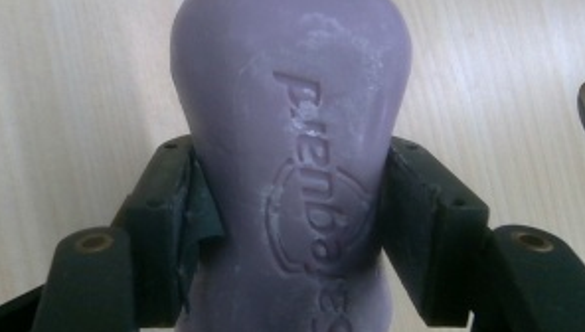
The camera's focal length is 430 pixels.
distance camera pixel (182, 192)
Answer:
0.072 metres
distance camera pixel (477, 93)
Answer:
0.289 metres
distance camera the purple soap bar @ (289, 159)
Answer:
0.071 metres
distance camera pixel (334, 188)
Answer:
0.074 metres
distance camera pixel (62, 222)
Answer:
0.154 metres
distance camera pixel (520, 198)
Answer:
0.303 metres
